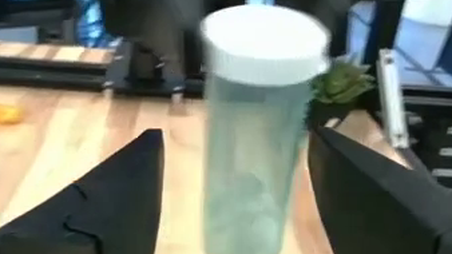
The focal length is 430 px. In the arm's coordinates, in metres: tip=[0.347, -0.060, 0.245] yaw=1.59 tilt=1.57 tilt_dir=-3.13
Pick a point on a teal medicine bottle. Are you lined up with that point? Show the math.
Teal medicine bottle: at (256, 162)
Going straight down, the gripper lands at: (235, 147)
Offset right in the image ≈ 0.002 m
Offset up in the image ≈ -0.018 m
Image right, in the arm's axes = (cos(yaw), sin(yaw)) = (cos(1.59), sin(1.59)) = (-0.019, 1.000)
Image up, in the arm's axes = (-sin(yaw), cos(yaw)) = (-1.000, -0.019)
Move = offset right × image right + offset up × image up = 0.002 × (-0.019, 1.000) + (-0.018) × (-1.000, -0.019) = (0.018, 0.002) m
Target = tip + move = (0.347, -0.060) + (0.018, 0.002) = (0.365, -0.058) m
Length of the move = √(0.018² + 0.002²) = 0.018 m
Lined up (within 0.02 m)? 0.018 < 0.02, so yes
